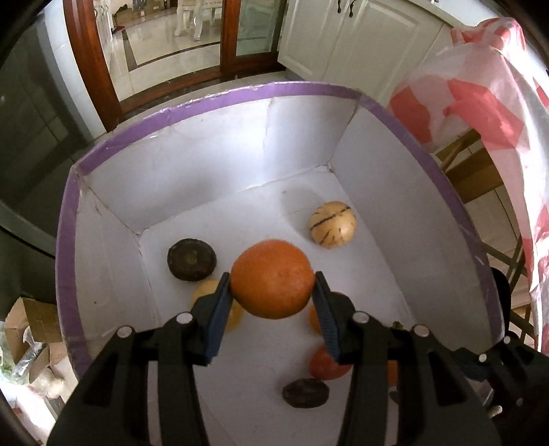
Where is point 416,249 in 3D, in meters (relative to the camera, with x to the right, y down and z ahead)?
(0.142, 0.024, 0.175)

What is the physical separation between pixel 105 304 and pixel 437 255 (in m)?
0.263

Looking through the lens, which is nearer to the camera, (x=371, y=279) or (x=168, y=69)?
(x=371, y=279)

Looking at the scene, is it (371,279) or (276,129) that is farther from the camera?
(371,279)

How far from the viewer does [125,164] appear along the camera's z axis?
11.4 cm

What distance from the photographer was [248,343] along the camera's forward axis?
0.167 m

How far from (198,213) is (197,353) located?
162mm

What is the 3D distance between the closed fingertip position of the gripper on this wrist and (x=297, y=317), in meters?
0.075

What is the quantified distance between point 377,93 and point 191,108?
2.837ft

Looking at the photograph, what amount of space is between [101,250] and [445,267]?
279 millimetres

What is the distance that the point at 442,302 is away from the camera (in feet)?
0.496

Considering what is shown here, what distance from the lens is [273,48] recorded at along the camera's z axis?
3.337 feet

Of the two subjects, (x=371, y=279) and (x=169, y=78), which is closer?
(x=371, y=279)

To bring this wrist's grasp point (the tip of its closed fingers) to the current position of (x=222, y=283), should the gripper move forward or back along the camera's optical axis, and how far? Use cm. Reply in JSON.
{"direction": "back", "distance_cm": 2.2}

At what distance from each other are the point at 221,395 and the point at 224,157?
21.6 centimetres

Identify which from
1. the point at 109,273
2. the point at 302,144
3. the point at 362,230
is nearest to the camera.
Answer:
the point at 109,273

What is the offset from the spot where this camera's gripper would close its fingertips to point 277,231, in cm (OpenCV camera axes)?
(0.4, -2.9, 8.1)

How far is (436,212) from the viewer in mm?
143

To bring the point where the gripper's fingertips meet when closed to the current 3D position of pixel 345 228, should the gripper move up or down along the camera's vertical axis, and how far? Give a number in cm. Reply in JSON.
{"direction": "up", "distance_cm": 3.2}

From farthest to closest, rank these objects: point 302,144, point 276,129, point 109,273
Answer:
point 302,144
point 276,129
point 109,273

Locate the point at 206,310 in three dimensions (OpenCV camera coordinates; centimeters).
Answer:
(-3.0, 3.8, 8.6)

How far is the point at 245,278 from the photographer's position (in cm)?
10.0

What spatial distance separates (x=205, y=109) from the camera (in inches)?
4.84

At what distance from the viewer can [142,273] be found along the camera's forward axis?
167 mm

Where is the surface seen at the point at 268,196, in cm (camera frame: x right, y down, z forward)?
(-0.5, -3.1, 22.5)

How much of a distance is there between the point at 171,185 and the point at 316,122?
143 mm

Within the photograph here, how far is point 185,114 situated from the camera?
0.384 ft
